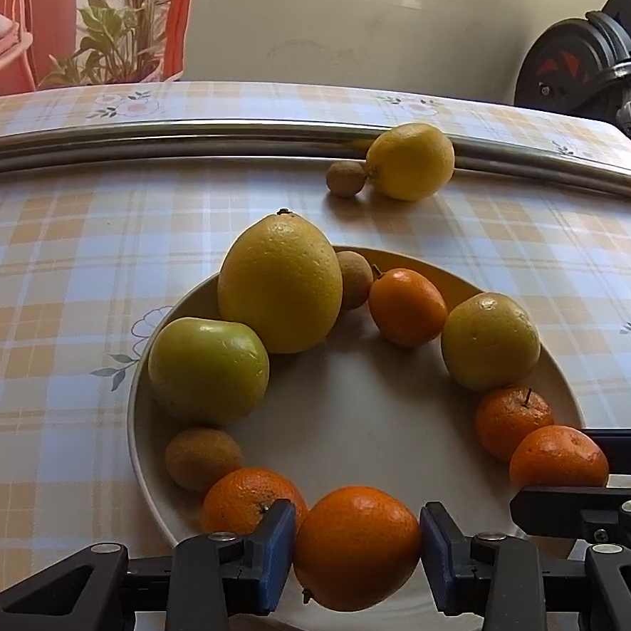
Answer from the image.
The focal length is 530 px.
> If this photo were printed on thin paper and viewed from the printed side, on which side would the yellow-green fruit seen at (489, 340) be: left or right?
right
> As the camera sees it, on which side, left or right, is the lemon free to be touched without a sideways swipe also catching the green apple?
right
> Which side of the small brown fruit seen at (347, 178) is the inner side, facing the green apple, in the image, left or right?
left
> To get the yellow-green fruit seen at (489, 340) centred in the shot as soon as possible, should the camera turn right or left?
right
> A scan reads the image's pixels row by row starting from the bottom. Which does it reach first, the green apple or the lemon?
the green apple
